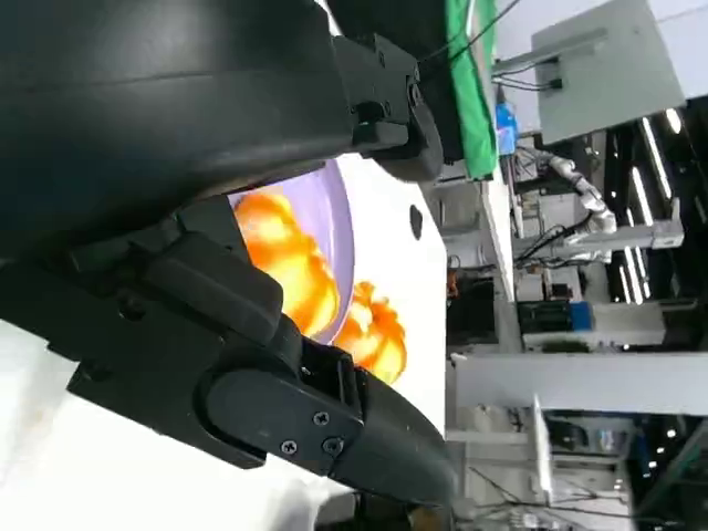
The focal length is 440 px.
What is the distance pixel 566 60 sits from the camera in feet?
4.393

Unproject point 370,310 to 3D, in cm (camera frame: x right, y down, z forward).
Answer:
(0.9, 4.0, 40.4)

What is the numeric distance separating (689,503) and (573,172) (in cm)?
385.9

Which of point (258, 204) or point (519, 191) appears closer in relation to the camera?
point (258, 204)

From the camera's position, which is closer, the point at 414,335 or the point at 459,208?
the point at 414,335

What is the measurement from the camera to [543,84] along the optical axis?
1352 mm

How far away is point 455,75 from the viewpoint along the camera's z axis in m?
0.817

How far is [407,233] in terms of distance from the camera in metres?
0.639

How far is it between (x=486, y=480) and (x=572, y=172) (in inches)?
87.29

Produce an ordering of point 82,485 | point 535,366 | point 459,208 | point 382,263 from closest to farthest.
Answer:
point 82,485 → point 382,263 → point 459,208 → point 535,366

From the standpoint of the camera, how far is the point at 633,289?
476.8 centimetres

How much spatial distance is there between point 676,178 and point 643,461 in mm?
2912

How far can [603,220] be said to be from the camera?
2.052m

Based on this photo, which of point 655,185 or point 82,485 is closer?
point 82,485

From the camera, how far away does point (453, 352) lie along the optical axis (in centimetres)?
303.0

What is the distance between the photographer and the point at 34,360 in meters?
0.171

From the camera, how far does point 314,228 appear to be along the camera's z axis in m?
0.375

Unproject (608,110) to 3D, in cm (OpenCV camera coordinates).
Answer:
(68.3, -43.3, 118.3)

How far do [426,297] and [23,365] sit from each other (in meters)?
0.566

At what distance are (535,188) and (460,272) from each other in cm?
65.1

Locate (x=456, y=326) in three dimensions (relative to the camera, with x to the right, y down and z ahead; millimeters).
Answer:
(566, 353, 2567)

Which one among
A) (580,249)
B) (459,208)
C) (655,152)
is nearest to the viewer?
(459,208)

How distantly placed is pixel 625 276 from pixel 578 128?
14.306ft
